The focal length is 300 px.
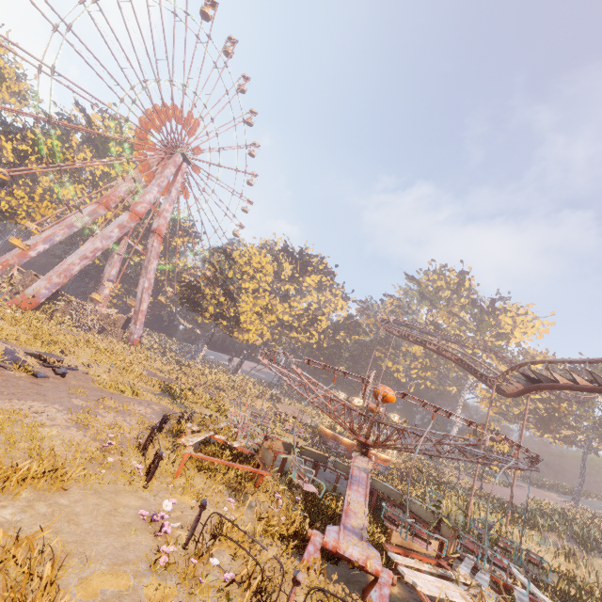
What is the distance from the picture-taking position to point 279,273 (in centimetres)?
5681

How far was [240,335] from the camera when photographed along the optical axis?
43.1 metres

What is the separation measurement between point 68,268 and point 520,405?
68.9 metres

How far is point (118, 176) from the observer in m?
63.8

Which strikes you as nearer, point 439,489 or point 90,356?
point 439,489

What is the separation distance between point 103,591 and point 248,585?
193 centimetres

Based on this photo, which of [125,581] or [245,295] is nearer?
[125,581]

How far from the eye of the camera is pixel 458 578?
21.5 feet

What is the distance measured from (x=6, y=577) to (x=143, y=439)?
20.0ft

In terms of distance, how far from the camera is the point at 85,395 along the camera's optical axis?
11.0 meters

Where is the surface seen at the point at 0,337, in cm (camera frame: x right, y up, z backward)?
(-1576, -190, -1578)

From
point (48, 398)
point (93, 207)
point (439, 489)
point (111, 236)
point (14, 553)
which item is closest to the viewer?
point (14, 553)

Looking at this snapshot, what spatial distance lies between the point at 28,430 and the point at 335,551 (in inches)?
292

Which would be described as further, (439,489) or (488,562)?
(488,562)

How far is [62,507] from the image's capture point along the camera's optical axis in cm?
485

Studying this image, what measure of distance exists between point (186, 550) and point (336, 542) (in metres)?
2.97

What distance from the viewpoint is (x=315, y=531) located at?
21.0ft

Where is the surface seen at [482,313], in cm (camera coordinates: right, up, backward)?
(3529, -247, -5866)

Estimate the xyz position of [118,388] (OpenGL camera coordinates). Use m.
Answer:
(-9.77, -4.72, -16.16)

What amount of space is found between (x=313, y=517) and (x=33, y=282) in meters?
36.2

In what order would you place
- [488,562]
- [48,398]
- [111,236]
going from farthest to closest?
[111,236]
[488,562]
[48,398]

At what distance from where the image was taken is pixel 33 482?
16.1ft

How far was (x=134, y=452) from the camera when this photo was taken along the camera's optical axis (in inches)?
317
